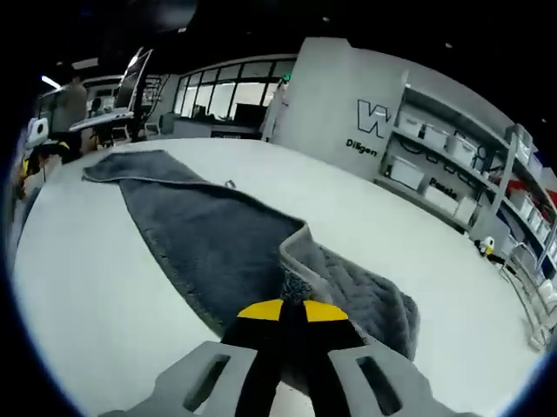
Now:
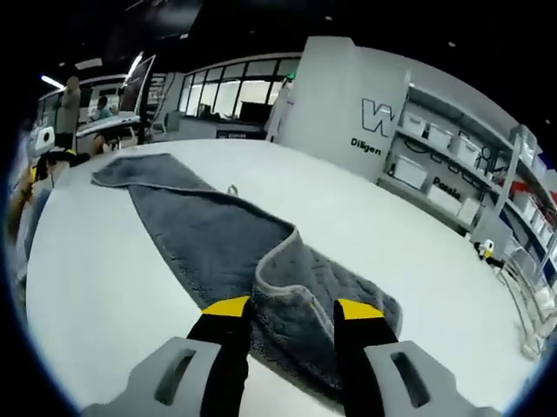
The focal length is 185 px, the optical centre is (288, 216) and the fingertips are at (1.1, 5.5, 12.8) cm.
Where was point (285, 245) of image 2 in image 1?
[294, 241]
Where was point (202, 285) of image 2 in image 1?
[198, 286]
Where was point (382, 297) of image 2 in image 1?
[399, 295]
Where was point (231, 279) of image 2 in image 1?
[232, 279]
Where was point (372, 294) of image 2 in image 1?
[390, 292]
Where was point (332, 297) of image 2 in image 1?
[348, 296]
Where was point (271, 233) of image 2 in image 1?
[276, 228]
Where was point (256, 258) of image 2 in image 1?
[263, 255]
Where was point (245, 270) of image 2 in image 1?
[251, 269]
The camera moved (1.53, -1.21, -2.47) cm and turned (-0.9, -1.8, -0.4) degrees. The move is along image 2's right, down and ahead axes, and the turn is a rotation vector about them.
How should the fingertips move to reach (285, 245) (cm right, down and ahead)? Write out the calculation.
Match in image 1: (294, 241)
Lens distortion: small
Corrected for the turn = (294, 241) rotated by (0.9, 1.8, 0.4) degrees = (300, 238)
Shift in x = 300 - 285 = 15 px
Pixels from centre = 300 - 288 = 12 px
Depth = (focal length · move right - pixels from centre · move ahead) / shift = (185 · 1.53 - 12 · (-2.47)) / 15 = (283.05 - (-29.64)) / 15 = 312.69 / 15 = 20.8 cm
Right of the camera = (x - centre x) · depth / focal length = (285 - 288) · 20.8 / 185 = -0.3 cm
Down from the camera = (y - centre y) · depth / focal length = (245 - 216) · 20.8 / 185 = 3.3 cm
From the fingertips = (right, down, depth) - fingertips = (-0.3, 3.3, 20.8) - (1.1, 5.5, 12.8) = (-1.4, -2.2, 8.0) cm
Would the fingertips close on that exact spot? no
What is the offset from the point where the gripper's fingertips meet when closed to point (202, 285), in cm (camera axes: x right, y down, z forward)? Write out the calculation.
Match in image 1: (198, 286)
Lens distortion: too large to triangulate
Depth ≈ 15.4 cm
Right of the camera ≈ -8.2 cm
Down from the camera ≈ 6.6 cm
From the fingertips = (right, down, depth) - fingertips = (-8.2, 6.6, 15.4) - (1.1, 5.5, 12.8) = (-9.3, 1.1, 2.6) cm
Would the fingertips close on that exact spot? no
